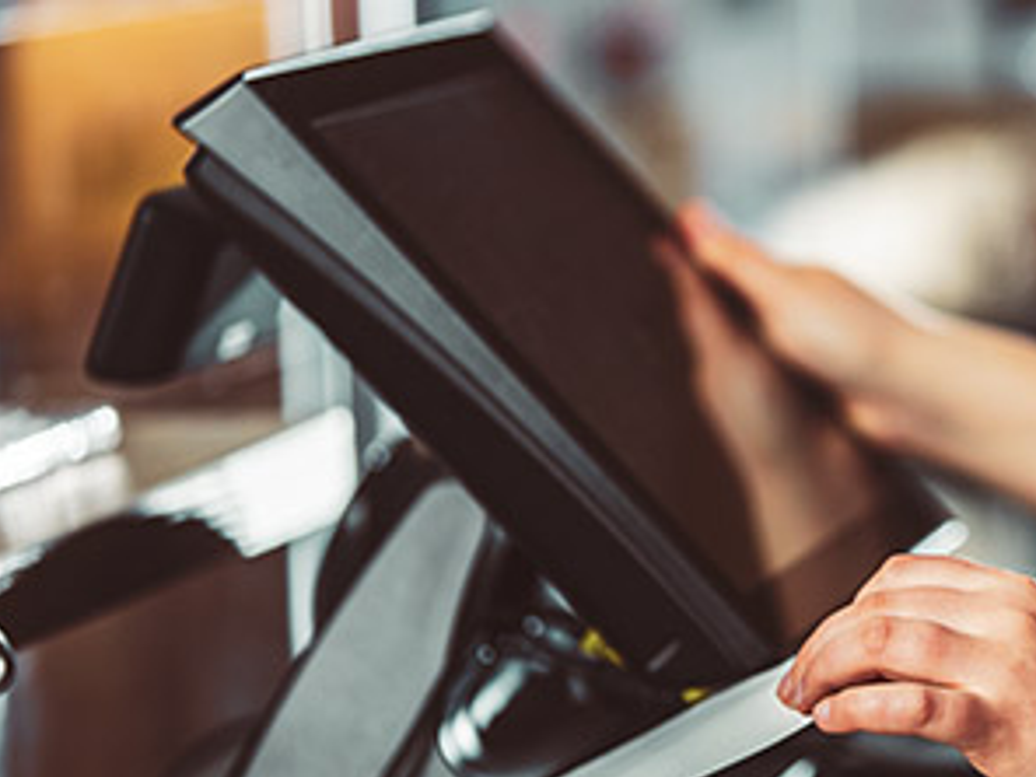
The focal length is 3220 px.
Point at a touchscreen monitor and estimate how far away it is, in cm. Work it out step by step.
Pixel: (589, 348)
Edge pixels: (330, 68), (834, 600)
Apparent span = √((834 − 330)² + (600 − 68)²) = 733 px
True span ≈ 28.0 cm
Distance from the camera = focal length × true span / apparent span = 3220 × 28.0 / 733 = 123.0 cm
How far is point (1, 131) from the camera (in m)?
1.612
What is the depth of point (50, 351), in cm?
168.8
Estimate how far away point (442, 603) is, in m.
1.198
